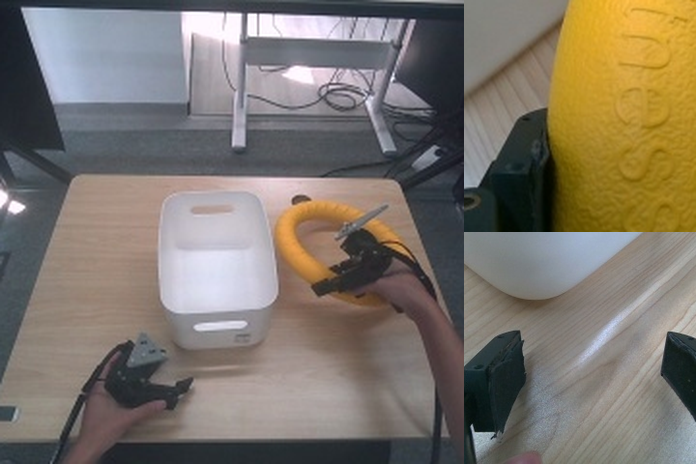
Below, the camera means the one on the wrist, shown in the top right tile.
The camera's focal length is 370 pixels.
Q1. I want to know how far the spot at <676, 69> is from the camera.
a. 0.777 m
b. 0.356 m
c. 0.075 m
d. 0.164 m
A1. c

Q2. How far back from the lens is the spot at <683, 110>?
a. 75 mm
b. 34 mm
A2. a

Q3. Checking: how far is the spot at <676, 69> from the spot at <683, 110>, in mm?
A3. 8 mm

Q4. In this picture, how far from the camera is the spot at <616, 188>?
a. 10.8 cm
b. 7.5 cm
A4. b

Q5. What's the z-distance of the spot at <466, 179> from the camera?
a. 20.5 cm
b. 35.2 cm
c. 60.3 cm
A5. a

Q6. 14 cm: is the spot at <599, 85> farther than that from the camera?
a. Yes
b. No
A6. b

